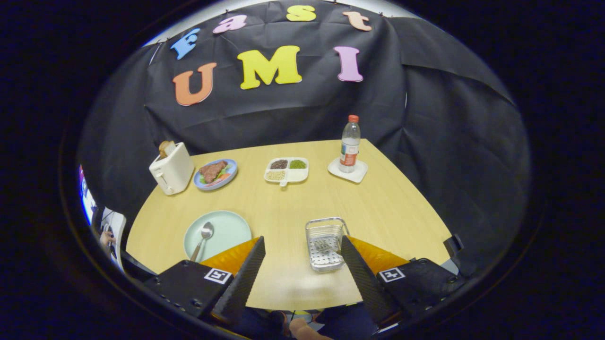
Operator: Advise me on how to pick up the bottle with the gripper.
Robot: Grip its sides gently, keeping it upright.
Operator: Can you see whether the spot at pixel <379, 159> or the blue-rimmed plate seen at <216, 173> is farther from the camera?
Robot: spot at pixel <379, 159>
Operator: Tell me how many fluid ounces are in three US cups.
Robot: Three US cups equal 24 US fluid ounces.
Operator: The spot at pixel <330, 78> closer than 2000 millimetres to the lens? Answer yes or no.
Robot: Yes.
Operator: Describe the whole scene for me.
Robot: A pale wooden table is set with food and kitchen items in front of a black cloth backdrop. Colorful letters are fixed to the cloth, and two black and orange gripper fingers reach in from the bottom of the view.
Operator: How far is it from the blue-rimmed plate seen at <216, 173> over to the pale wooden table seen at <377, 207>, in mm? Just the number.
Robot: 612
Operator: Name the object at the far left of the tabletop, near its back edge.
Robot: A white toaster with bread.
